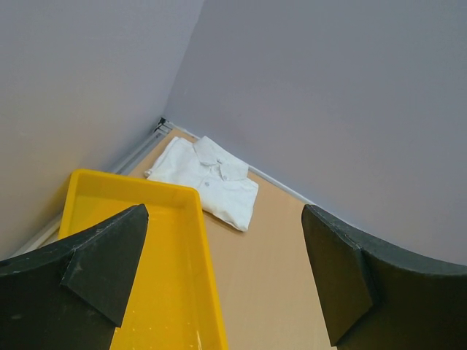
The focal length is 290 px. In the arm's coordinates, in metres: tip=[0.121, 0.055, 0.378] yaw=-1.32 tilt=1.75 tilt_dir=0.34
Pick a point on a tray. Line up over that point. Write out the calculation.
Tray: pixel (172, 313)
Going straight down, the gripper lands: below the picture
Offset right in the picture ≈ 0.072 m
Offset up in the picture ≈ 0.114 m
Picture right, in the arm's axes = (cos(yaw), sin(yaw)) = (cos(-1.32), sin(-1.32)) = (0.248, -0.969)
Picture up, in the arm's axes = (-sin(yaw), cos(yaw)) = (0.969, 0.248)
Move = offset right × picture right + offset up × picture up = 0.072 × (0.248, -0.969) + 0.114 × (0.969, 0.248) = (0.128, -0.041) m
Target = tip + move = (0.121, 0.055) + (0.128, -0.041) = (0.249, 0.014) m
Length of the move = √(0.128² + (-0.041)²) = 0.134 m
Lined up already (within 0.02 m)? 0.134 ≥ 0.02, so no
